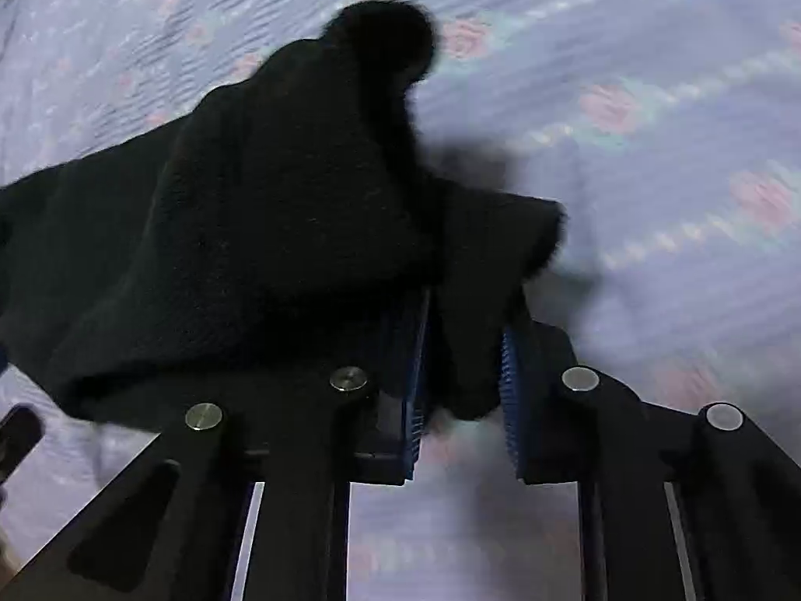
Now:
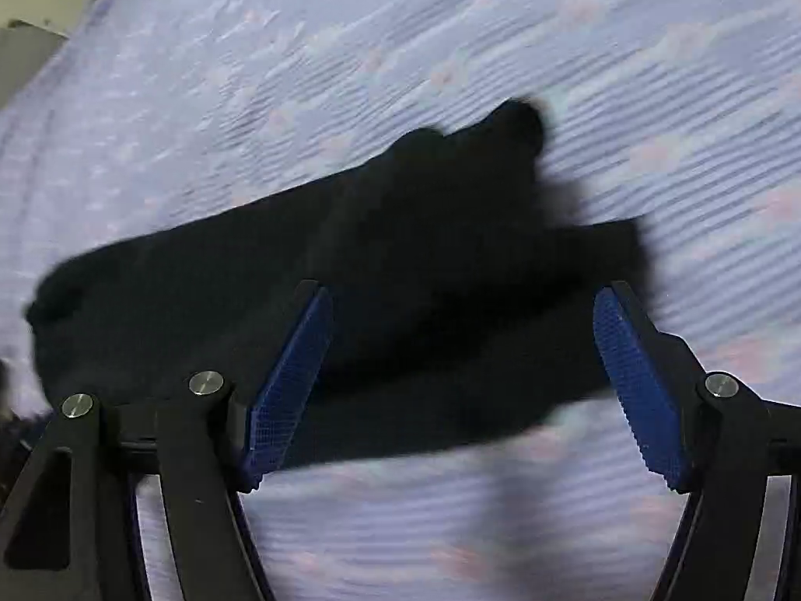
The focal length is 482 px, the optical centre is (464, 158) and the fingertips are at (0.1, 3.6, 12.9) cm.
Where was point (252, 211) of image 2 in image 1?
[152, 142]
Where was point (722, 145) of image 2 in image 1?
[700, 112]
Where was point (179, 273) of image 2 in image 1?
[87, 208]
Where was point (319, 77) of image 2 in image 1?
out of view
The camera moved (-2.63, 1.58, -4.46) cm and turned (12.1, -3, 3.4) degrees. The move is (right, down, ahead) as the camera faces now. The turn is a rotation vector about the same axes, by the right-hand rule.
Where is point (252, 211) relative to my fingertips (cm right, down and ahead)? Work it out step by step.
Same point in image 1: (152, 142)
Lens distortion: too large to triangulate
Depth by eye ≈ 27.5 cm
Right of the camera ≈ -13.1 cm
Down from the camera ≈ 3.3 cm
Offset = (right, down, depth) - fingertips = (-13.1, 3.3, 27.5) - (0.1, 3.6, 12.9) = (-13.2, -0.3, 14.6) cm
Between the fingers? no
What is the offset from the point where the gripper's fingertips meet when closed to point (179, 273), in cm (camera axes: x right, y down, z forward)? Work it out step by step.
Same point in image 1: (87, 208)
Lens distortion: too large to triangulate
Depth by eye ≈ 27.9 cm
Right of the camera ≈ -19.4 cm
Down from the camera ≈ 7.8 cm
Offset = (right, down, depth) - fingertips = (-19.4, 7.8, 27.9) - (0.1, 3.6, 12.9) = (-19.5, 4.2, 15.0) cm
Between the fingers? no
